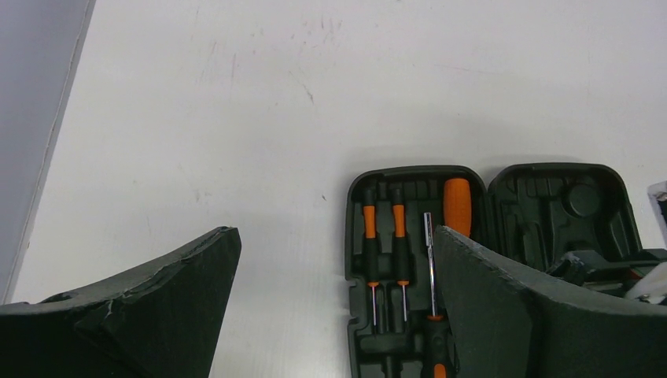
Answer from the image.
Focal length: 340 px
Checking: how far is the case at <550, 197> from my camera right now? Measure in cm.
Roughly 37 centimeters
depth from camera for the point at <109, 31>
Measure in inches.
Roughly 16 inches
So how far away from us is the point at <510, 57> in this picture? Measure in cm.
Roughly 41 centimeters
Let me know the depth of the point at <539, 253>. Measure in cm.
Roughly 35 centimeters
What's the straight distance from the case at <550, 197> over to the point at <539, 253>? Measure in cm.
Roughly 7 centimeters
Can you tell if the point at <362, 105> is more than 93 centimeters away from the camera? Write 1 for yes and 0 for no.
0
